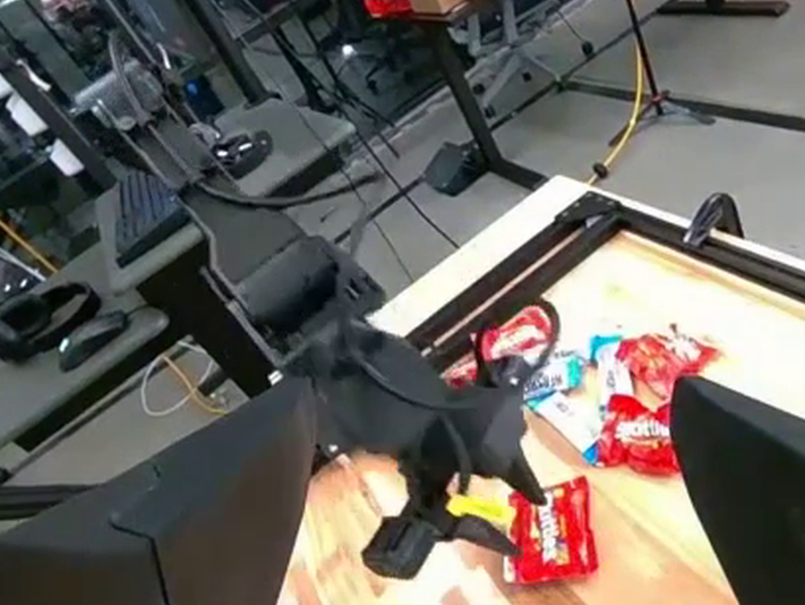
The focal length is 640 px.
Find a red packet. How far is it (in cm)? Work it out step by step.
Pixel: (636, 444)
Opposite edges: (636, 470), (649, 408)
Span in the image = √((649 − 636)² + (470 − 408)²) = 63 px
Actual span ≈ 5.3 cm
Distance = focal length × actual span ÷ span in the image = 640 × 5.3 ÷ 63 = 53.8 cm
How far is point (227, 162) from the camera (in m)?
1.14
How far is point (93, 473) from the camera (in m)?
2.57
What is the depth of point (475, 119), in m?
2.79
